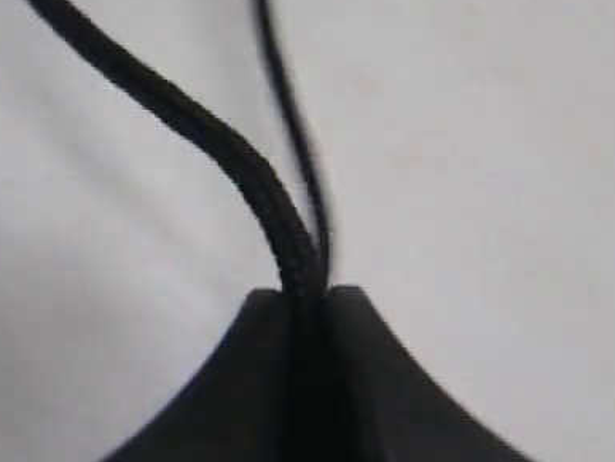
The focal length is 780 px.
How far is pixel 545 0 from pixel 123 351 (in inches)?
8.23

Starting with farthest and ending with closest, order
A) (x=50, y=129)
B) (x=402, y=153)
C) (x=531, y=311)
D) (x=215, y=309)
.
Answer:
(x=531, y=311) → (x=402, y=153) → (x=215, y=309) → (x=50, y=129)

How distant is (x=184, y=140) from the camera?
251 mm

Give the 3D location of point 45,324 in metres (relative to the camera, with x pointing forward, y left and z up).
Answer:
(0.236, 0.078, -0.028)

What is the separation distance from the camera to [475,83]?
297 mm

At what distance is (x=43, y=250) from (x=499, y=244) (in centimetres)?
16.6

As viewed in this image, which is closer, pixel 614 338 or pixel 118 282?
pixel 118 282

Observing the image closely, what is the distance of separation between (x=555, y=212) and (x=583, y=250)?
0.02 meters

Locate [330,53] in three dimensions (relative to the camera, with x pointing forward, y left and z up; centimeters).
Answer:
(27.2, -0.8, 6.2)

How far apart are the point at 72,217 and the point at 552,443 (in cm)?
19.9

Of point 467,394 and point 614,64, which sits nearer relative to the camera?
point 467,394

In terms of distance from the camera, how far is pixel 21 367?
233 millimetres

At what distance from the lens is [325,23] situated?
27.1cm

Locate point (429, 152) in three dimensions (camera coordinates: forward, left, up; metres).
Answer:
(0.289, -0.045, 0.029)

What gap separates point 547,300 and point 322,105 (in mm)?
118

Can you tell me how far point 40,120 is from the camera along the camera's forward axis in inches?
9.17

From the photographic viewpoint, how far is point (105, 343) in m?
0.24

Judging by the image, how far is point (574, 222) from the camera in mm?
316

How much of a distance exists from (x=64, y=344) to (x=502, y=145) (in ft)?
0.57

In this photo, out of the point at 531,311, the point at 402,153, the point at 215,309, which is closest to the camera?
the point at 215,309

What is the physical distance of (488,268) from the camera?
30.0cm

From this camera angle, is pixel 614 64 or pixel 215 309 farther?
pixel 614 64

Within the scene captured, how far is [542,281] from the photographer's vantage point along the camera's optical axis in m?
0.31
